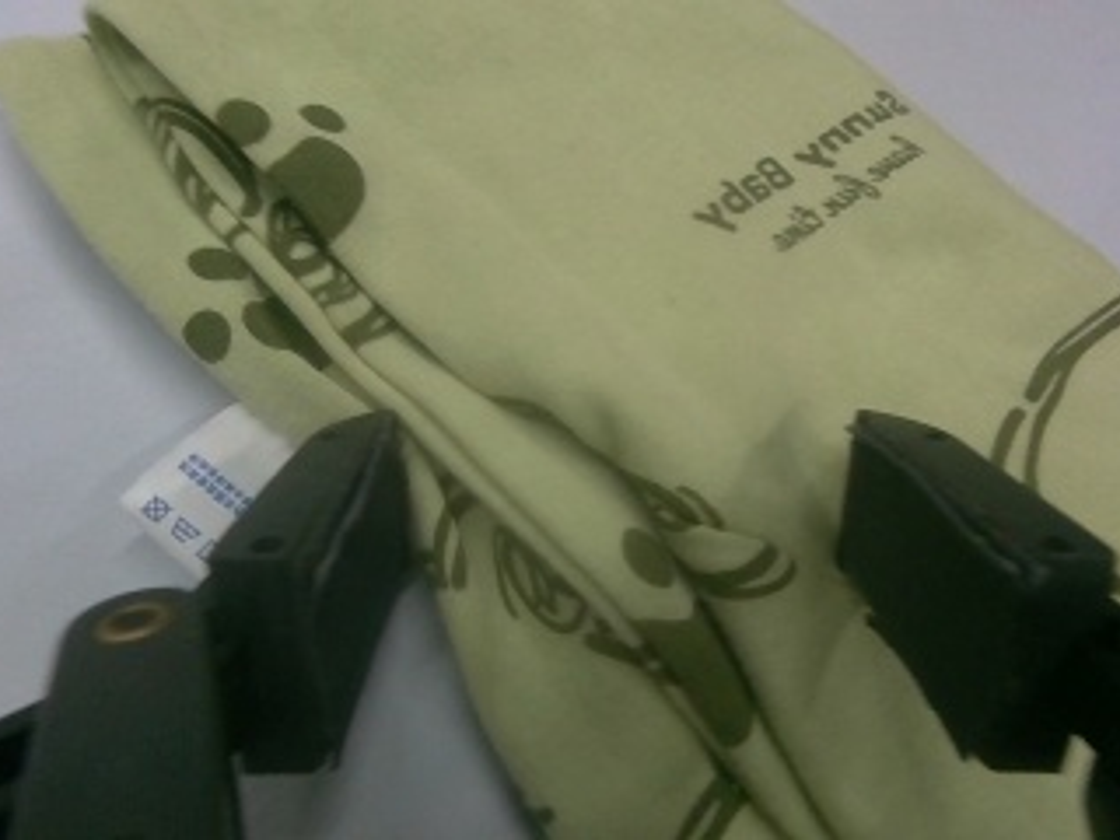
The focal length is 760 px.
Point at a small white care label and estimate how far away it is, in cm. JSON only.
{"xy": [197, 488], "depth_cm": 9.7}
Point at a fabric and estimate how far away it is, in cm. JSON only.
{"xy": [582, 229], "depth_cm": 11.0}
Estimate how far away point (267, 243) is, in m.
0.106
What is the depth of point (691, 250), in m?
0.111
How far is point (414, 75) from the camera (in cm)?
11.7
